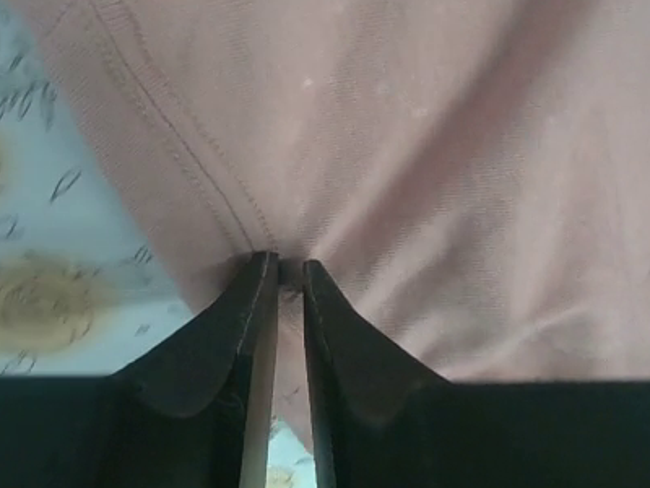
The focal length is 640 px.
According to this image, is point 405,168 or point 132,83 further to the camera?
point 405,168

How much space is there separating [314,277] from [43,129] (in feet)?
0.200

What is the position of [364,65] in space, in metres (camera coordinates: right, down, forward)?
(0.008, -0.037, 0.132)

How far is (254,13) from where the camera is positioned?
0.118 m

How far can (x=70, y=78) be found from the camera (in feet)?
0.376

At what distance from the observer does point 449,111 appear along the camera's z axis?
143 mm

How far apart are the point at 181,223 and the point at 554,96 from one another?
8.9cm

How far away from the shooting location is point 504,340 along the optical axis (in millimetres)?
182

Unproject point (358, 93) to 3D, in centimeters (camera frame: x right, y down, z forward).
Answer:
(0.7, -3.2, 13.5)

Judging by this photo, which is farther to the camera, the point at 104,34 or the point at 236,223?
the point at 236,223

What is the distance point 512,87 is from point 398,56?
0.094ft

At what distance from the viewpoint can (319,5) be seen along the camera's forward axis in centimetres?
12.2

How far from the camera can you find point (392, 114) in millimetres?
140

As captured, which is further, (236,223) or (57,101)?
(236,223)

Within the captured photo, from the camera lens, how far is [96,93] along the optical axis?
0.384 ft

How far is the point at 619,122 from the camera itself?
0.516 ft

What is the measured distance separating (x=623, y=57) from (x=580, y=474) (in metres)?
0.140

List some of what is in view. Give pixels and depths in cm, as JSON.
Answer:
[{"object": "pink t-shirt", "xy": [467, 41], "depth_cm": 13.6}]
